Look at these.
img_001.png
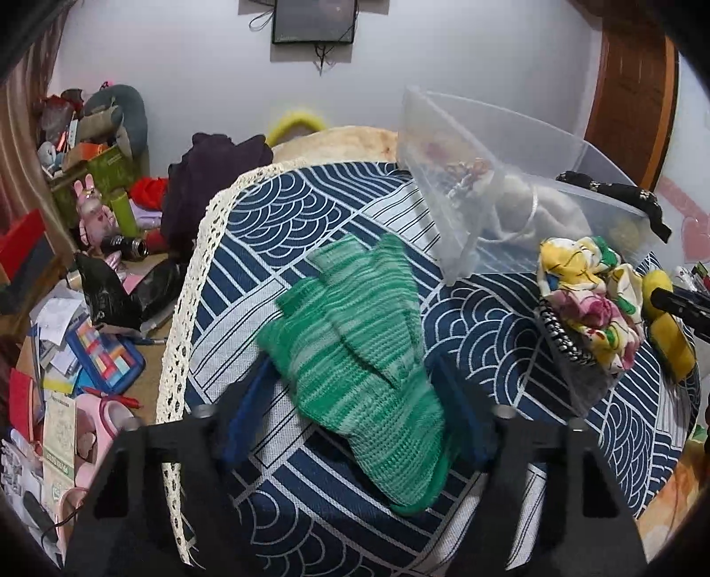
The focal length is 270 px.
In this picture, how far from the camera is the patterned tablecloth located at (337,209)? 0.187 m
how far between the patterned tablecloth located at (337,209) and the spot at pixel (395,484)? 0.169 m
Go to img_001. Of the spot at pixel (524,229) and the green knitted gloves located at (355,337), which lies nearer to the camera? the green knitted gloves located at (355,337)
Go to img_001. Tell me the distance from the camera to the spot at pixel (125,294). 0.406 m
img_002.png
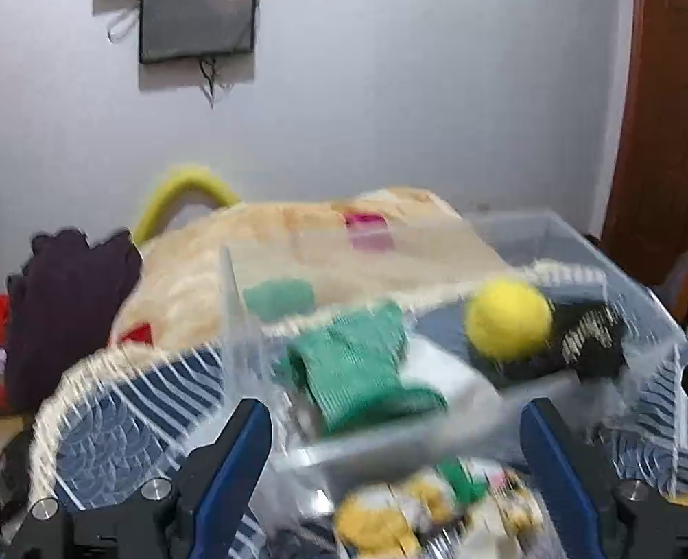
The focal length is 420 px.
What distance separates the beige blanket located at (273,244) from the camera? 0.272 m
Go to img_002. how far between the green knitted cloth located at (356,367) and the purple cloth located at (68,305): 0.618 m
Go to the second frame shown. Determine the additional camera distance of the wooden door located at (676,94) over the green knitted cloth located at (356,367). 1.237 m
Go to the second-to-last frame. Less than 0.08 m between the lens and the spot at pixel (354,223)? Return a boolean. false
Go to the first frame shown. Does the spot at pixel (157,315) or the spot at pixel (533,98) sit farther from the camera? the spot at pixel (533,98)
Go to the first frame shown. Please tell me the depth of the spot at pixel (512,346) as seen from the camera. 0.129 m
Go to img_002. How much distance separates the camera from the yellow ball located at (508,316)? 0.212 m
